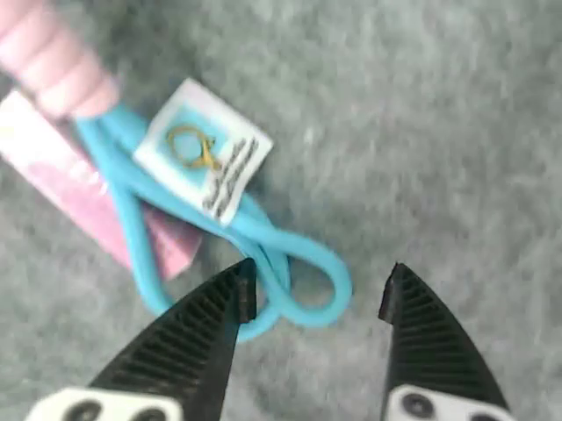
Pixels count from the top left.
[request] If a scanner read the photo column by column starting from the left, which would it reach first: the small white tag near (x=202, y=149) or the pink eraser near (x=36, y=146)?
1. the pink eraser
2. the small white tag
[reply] 1.
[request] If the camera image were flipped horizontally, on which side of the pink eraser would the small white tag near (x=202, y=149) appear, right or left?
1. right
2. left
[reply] 2.
